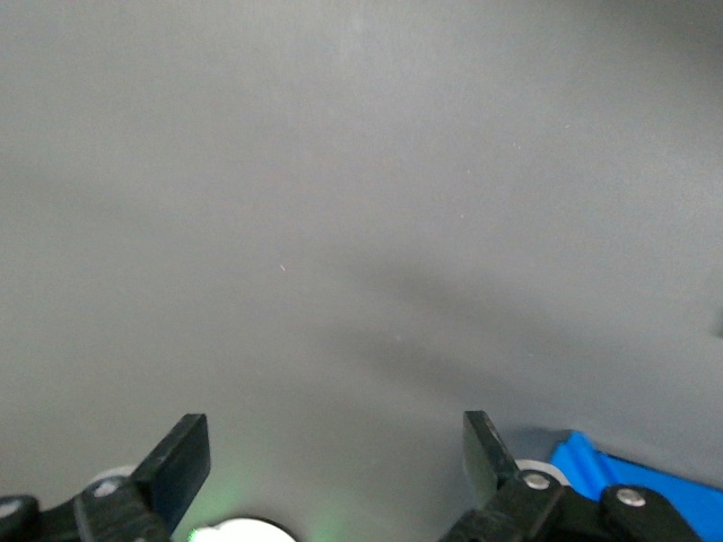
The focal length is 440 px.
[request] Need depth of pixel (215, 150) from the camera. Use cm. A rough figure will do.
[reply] 48 cm.
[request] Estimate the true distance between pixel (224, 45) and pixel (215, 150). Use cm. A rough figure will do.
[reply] 11 cm.
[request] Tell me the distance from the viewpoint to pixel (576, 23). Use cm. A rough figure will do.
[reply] 41 cm.
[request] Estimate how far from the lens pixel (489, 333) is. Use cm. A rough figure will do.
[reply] 51 cm.
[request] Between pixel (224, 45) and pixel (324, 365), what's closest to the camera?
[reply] Pixel (224, 45).
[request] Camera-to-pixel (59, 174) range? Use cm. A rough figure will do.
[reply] 50 cm.
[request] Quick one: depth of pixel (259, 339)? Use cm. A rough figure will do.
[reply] 54 cm.
